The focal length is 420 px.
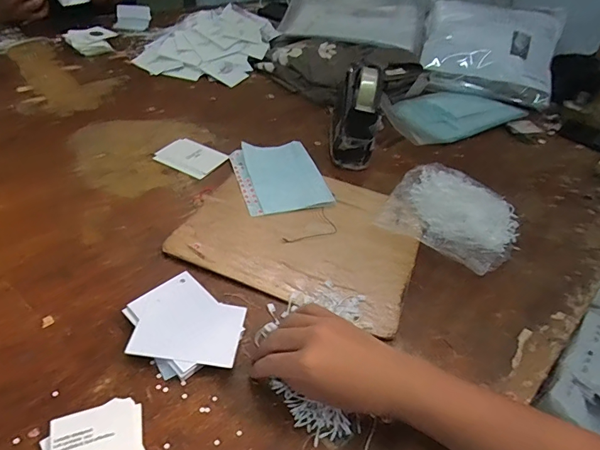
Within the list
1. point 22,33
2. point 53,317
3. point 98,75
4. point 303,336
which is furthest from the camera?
point 22,33

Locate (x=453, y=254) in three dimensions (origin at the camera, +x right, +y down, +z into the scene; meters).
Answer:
(0.192, 0.037, 0.527)

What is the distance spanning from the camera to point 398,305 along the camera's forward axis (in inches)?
18.64

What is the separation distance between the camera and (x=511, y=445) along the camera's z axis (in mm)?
324

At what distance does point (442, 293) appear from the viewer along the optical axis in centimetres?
50.0

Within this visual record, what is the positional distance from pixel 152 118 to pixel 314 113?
0.967ft

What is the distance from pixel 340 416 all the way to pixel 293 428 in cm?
4.3

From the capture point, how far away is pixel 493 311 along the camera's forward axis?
489 millimetres

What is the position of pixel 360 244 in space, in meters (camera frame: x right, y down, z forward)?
(0.077, 0.025, 0.539)

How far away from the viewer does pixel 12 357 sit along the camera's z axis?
0.39 metres

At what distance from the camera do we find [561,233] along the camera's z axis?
2.020 ft

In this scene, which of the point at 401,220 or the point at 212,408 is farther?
the point at 401,220

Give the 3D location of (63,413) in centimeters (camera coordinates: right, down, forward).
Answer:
(-20.1, 16.0, 35.7)

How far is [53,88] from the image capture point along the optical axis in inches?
29.60

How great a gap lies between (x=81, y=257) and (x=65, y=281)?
0.04 meters

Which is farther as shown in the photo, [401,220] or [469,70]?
[469,70]

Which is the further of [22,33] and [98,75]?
[22,33]

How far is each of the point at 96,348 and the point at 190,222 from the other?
0.620ft

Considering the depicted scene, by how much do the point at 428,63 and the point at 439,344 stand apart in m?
0.71

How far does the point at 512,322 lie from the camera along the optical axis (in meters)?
0.48

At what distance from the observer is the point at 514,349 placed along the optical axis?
456mm

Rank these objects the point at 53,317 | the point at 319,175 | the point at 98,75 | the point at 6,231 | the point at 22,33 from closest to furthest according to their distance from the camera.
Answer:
1. the point at 53,317
2. the point at 6,231
3. the point at 319,175
4. the point at 98,75
5. the point at 22,33

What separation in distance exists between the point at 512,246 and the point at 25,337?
57.9 cm
